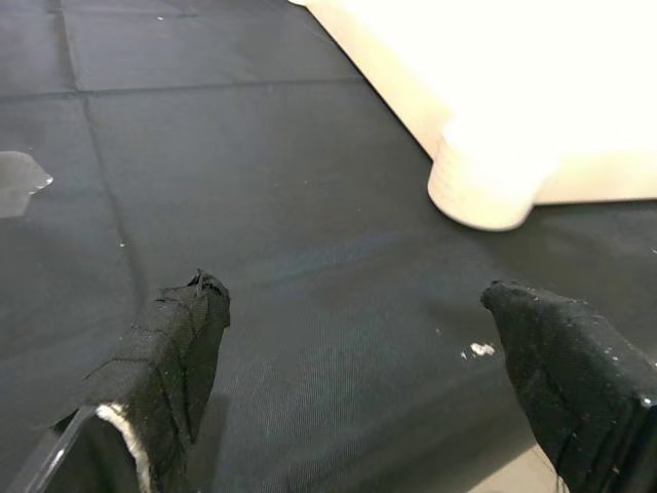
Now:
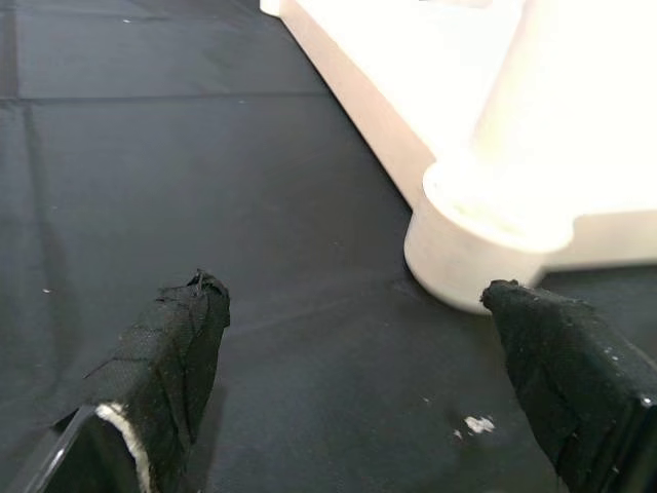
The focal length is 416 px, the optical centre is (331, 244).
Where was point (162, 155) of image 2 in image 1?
[205, 136]
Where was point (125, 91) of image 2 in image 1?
[167, 82]
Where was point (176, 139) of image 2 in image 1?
[215, 122]
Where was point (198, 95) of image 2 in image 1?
[232, 83]
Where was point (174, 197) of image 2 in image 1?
[218, 172]
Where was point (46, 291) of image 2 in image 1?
[122, 245]
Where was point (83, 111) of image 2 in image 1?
[132, 100]
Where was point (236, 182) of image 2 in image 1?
[272, 158]
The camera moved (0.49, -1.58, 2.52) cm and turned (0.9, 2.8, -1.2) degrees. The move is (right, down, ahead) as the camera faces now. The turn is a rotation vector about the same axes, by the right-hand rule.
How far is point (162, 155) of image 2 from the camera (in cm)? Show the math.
Match in image 1: (205, 136)
Lens distortion: small
Corrected for the turn = (205, 136) rotated by (-0.9, -2.8, 1.2) degrees = (185, 138)
Parallax in x = 185 - 162 = 23 px
Pixels from centre = 185 - 331 = -146 px
Depth = (focal length × move right - pixels from centre × move ahead) / parallax = (416 × 0.49 - (-146) × 2.52) / 23 = (203.84 - (-367.92)) / 23 = 571.76 / 23 = 24.9 cm
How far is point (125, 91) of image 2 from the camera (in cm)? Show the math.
Match in image 1: (167, 82)
Lens distortion: small
Corrected for the turn = (167, 82) rotated by (-0.9, -2.8, 1.2) degrees = (148, 83)
Parallax in x = 148 - 125 = 23 px
Pixels from centre = 148 - 331 = -183 px
Depth = (focal length × move right - pixels from centre × move ahead) / parallax = (416 × 0.49 - (-183) × 2.52) / 23 = (203.84 - (-461.16)) / 23 = 665 / 23 = 28.9 cm
